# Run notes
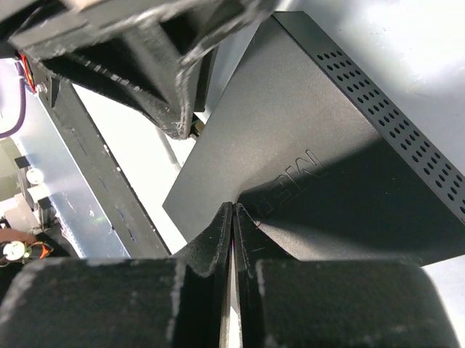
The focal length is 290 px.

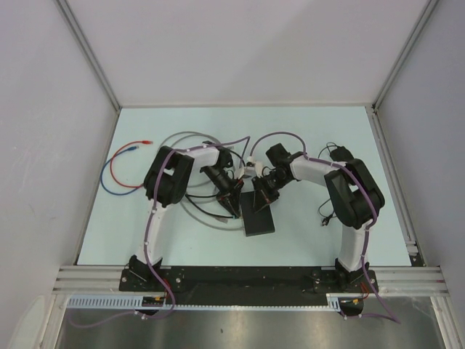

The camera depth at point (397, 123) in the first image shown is 9.8 cm.
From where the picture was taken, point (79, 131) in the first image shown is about 35.1 cm away.
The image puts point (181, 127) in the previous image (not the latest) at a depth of 15.3 cm.
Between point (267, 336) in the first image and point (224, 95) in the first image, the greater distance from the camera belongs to point (224, 95) in the first image.
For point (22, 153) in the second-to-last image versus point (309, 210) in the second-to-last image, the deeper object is point (22, 153) in the second-to-last image.
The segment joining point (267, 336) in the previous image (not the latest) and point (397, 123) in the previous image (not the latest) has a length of 9.3 cm.
